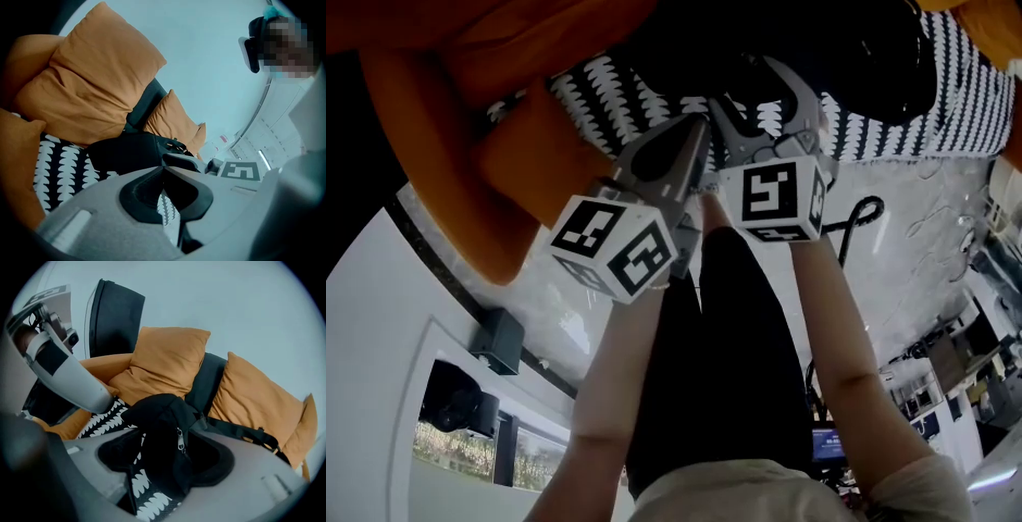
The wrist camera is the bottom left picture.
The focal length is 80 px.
Could you check which is nearer to the camera, the cushions near (168, 358) or the point at (222, 416)?

The point at (222, 416).

Give me the range from the camera to the point at (108, 421). Report lengths in millimeters. Roughly is fine.

236 millimetres.

How much distance separates the camera from the point at (116, 414) (millimeters)? Roughly is fine.

262 millimetres.

